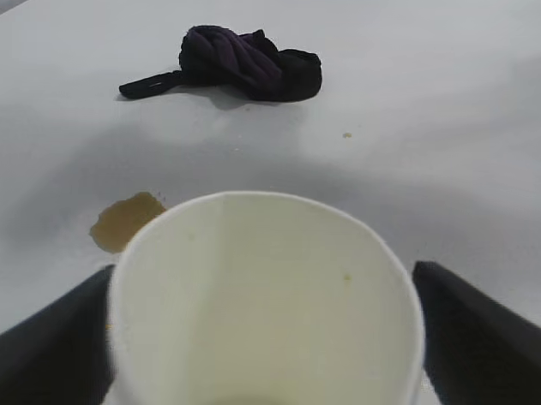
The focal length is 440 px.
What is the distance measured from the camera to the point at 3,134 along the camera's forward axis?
263mm

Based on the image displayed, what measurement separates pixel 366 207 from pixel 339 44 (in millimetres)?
207

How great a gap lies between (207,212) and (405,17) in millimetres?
402

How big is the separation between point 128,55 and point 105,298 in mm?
295

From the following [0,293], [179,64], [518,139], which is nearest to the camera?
[0,293]

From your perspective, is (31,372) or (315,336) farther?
(315,336)

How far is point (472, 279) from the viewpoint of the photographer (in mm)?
193

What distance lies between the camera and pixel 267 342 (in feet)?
0.495

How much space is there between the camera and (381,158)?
257mm

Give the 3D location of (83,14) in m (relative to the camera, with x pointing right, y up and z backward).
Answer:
(-0.175, 0.177, -0.415)

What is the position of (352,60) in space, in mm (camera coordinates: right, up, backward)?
(67, 116, -357)

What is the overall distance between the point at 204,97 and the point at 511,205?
0.201 m

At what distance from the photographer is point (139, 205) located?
221 mm

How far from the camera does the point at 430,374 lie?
113 millimetres

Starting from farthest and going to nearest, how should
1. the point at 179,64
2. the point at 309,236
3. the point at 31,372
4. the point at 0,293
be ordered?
the point at 179,64 > the point at 0,293 > the point at 309,236 > the point at 31,372

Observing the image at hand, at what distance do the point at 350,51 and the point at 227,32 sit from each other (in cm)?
12.2

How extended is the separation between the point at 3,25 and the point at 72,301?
0.386m

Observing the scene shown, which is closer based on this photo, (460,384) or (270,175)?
(460,384)

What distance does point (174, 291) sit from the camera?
0.115 meters

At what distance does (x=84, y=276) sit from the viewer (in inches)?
7.37

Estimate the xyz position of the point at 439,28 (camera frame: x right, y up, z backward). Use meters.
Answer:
(0.160, 0.165, -0.415)

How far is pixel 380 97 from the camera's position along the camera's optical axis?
312mm

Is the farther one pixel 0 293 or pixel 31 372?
pixel 0 293
